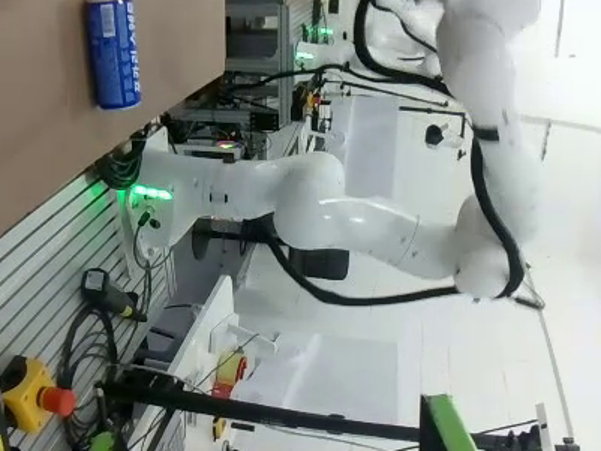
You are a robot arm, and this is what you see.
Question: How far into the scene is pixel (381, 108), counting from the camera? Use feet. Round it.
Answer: 10

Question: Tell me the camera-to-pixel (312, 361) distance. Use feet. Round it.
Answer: 5

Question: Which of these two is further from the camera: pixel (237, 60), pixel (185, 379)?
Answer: pixel (237, 60)

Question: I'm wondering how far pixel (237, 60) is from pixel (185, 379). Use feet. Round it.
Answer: 7

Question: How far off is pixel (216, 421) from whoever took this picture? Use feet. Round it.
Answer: 5

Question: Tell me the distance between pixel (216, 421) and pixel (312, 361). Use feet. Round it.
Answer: 1

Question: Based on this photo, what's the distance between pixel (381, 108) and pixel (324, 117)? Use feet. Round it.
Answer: 1

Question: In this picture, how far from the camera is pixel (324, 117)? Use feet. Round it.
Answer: 10

